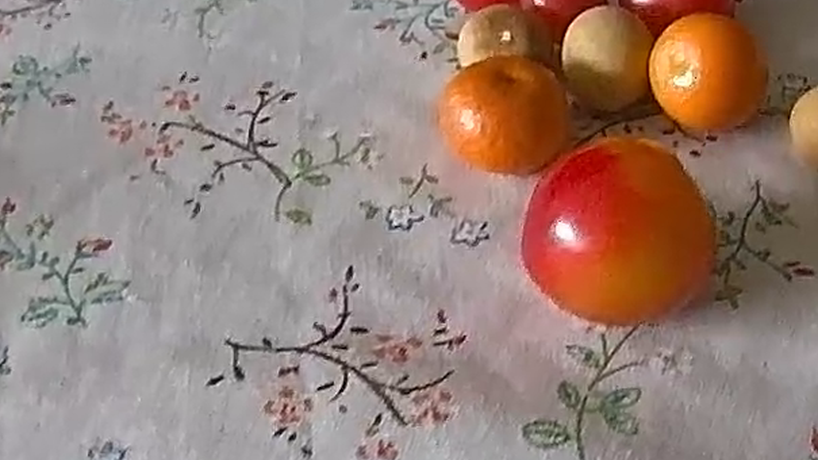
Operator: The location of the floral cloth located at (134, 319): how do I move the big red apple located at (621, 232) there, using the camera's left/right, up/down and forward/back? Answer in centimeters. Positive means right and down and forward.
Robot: [-11, 2, 5]
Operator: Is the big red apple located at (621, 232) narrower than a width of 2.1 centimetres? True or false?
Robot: False.
